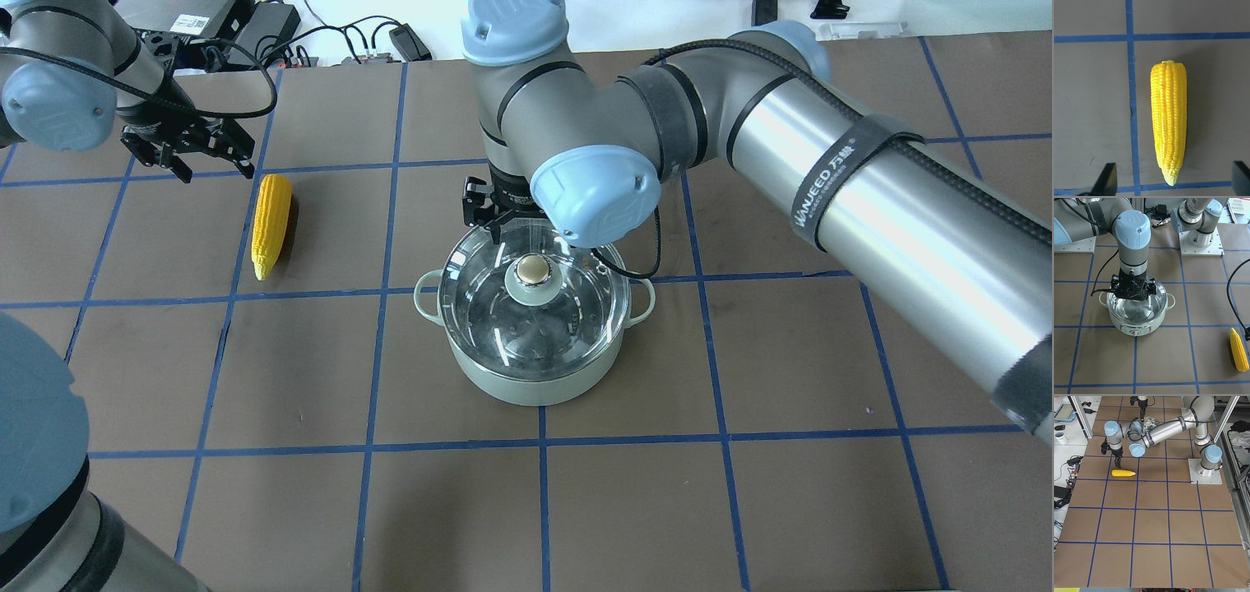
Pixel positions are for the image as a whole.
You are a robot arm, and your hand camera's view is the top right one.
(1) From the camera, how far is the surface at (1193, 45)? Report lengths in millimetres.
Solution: About 279 millimetres.
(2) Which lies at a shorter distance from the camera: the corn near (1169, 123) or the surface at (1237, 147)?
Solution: The corn near (1169, 123).
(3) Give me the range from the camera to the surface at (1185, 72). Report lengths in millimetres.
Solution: About 254 millimetres.
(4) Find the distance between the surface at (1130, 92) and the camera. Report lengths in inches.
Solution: About 11.4 inches.
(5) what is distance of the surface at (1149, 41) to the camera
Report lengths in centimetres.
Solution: About 27.8 centimetres.
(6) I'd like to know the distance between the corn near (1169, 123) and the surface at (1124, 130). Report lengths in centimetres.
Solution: About 8.2 centimetres.
